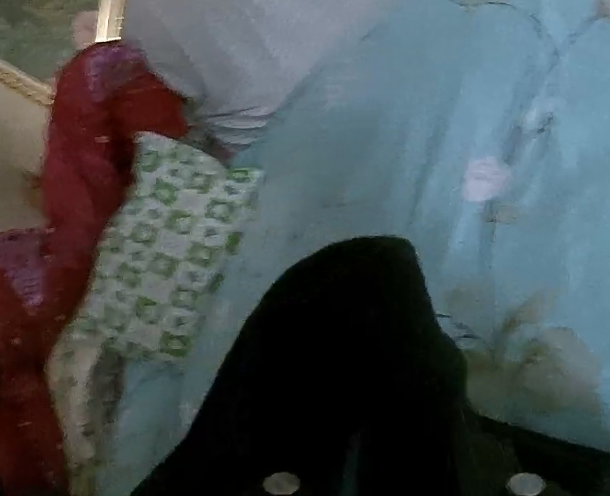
Operator: The spot at pixel (x=313, y=20) — depth, in centimetres? A rough figure will do. Format: JSON
Robot: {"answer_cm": 47}
Operator: The spot at pixel (x=107, y=302) — depth, in centimetres? A rough figure will do. Format: JSON
Robot: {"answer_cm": 63}
Operator: The spot at pixel (x=238, y=184) — depth, in centimetres? A rough figure will do. Format: JSON
Robot: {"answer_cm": 67}
